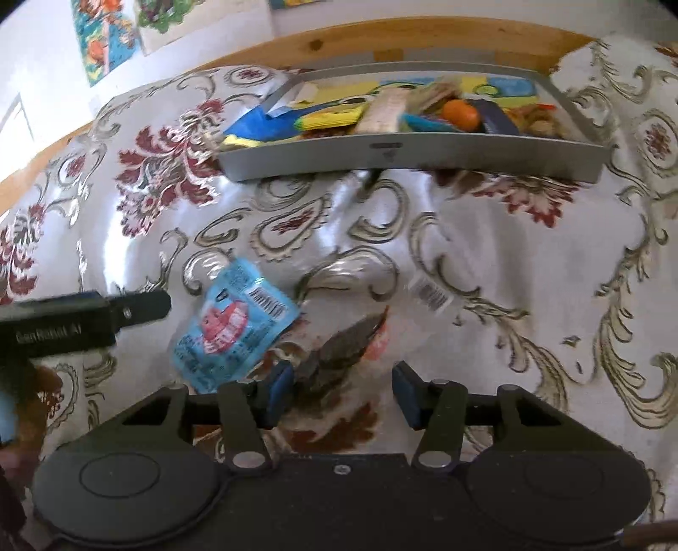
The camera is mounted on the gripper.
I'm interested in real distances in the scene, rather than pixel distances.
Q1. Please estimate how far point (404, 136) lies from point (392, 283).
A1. About 4.5 inches apart.

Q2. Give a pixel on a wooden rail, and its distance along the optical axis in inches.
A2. (381, 36), 13.9 inches

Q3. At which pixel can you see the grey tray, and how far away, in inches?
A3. (390, 156), 9.2 inches

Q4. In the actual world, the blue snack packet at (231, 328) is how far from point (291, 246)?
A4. About 2.6 inches.

